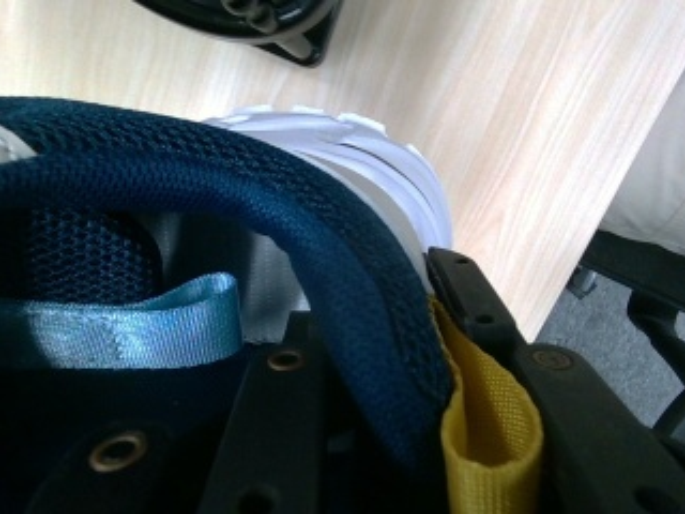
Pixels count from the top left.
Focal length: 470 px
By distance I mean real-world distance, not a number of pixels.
Input: What is the distance between the point at 86,39 and the point at 444,407, measured point to point? Round it. Answer in a sentence.
Output: The segment joining the point at 86,39 and the point at 444,407 has a length of 41cm.
Input: Estimate, in the real 3D scene, the distance from the point at 615,127 to the point at 375,296. Round it. Answer in a sentence.
Output: Taking depth into account, the point at 615,127 and the point at 375,296 are 33cm apart.
Input: How much more remote from the camera is the point at 86,39 than the point at 390,251? Round it. Answer in a sentence.
Output: The depth gap between the point at 390,251 and the farther point at 86,39 is 28cm.
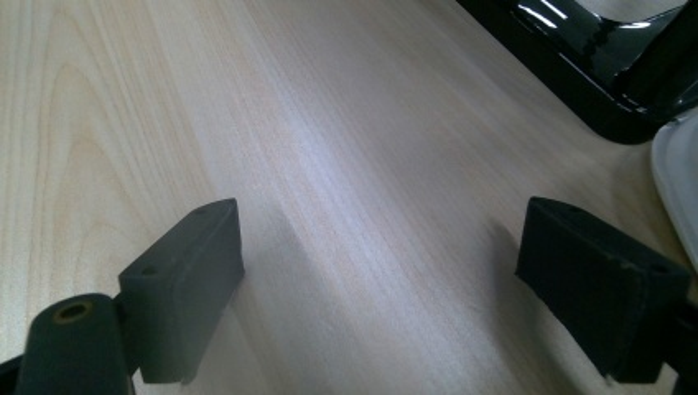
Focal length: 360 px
Input: What is the distance between the point at 481,181 and the point at 353,104, measured point to point? Round it. Answer in a sentence.
Output: The segment joining the point at 481,181 and the point at 353,104 has a length of 5cm.
Input: Estimate, in the real 3D scene, the distance from the point at 404,277 to the point at 239,206. Round it. Answer in a sentence.
Output: Taking depth into account, the point at 404,277 and the point at 239,206 are 6cm apart.
Input: How much more remote from the camera is the point at 288,61 than the point at 239,206? Round it. Answer in a sentence.
Output: The depth gap between the point at 239,206 and the farther point at 288,61 is 3cm.
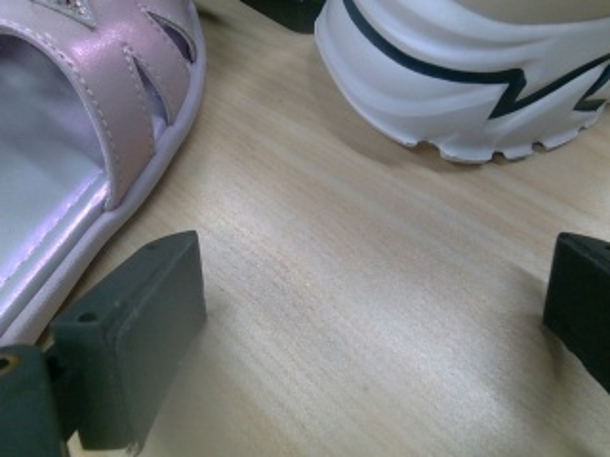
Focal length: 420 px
Input: What is the distance between the point at 408,404 and the point at 570,288, measured point to point? Round it. Answer in a sentence.
Output: The segment joining the point at 408,404 and the point at 570,288 has a length of 4cm.
Input: Estimate, in the real 3D scene, the distance from the point at 176,406 to the point at 544,275. Round it. Answer in a sentence.
Output: Taking depth into account, the point at 176,406 and the point at 544,275 are 9cm apart.
